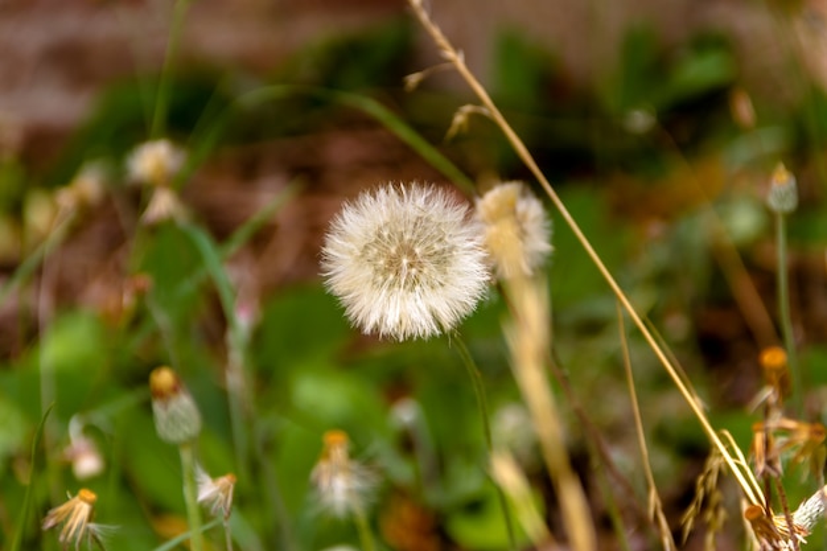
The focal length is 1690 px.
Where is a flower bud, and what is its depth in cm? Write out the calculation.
Position in the image: (173, 407)
Edges: (159, 367), (186, 443)
Apparent span = √((186 - 159)² + (443 - 367)²) = 81 px
Actual span ≈ 1.8 cm
Depth = focal length · actual span / apparent span = 1690 · 1.8 / 81 = 37.6 cm
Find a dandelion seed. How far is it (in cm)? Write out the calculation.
Position in the image: (404, 262)
Edges: (325, 238), (486, 286)
Apparent span = √((486 - 325)² + (286 - 238)²) = 168 px
Actual span ≈ 3.5 cm
Depth = focal length · actual span / apparent span = 1690 · 3.5 / 168 = 35.2 cm
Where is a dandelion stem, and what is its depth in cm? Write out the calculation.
Position in the image: (786, 308)
Edges: (778, 213), (799, 414)
Apparent span = √((799 - 778)² + (414 - 213)²) = 202 px
Actual span ≈ 4.9 cm
Depth = focal length · actual span / apparent span = 1690 · 4.9 / 202 = 41.0 cm
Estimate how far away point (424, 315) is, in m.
0.347
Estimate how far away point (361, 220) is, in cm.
35.8
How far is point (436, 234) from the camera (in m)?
0.358
